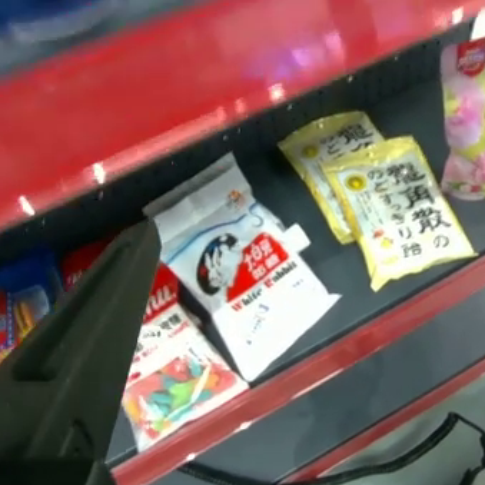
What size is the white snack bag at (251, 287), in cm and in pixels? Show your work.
Real size ≈ 20.8 cm
Edge pixels: (183, 201), (294, 341)
Size in pixels = √((294 - 183)² + (341 - 201)²) = 179 px
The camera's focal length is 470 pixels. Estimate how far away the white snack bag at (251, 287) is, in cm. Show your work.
Distance from the camera = focal length · real size / size in pixels = 470 · 20.8 / 179 = 54.6 cm
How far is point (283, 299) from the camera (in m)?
0.526
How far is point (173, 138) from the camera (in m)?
0.169
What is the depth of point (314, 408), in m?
0.887
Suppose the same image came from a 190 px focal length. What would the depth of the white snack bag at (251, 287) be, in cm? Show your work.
Distance from the camera = focal length · real size / size in pixels = 190 · 20.8 / 179 = 22.1 cm
